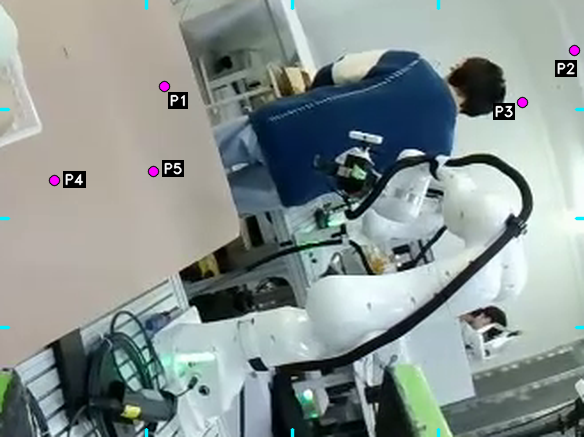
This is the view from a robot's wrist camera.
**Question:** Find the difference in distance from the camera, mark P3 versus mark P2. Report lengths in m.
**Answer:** ~1.00 meters.

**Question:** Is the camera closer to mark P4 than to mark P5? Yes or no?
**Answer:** Yes.

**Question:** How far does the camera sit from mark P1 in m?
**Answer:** ~1.16 meters.

